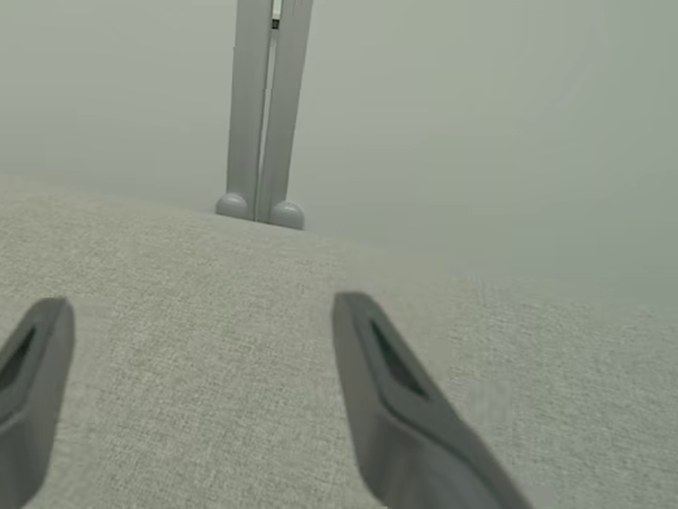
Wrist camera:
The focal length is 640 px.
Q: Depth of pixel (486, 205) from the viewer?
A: ~745 millimeters
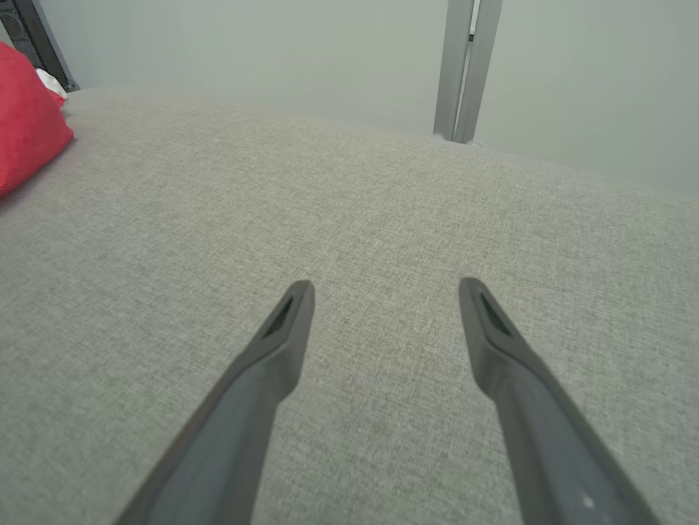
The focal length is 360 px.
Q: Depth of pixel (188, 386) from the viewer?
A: ~142 millimeters
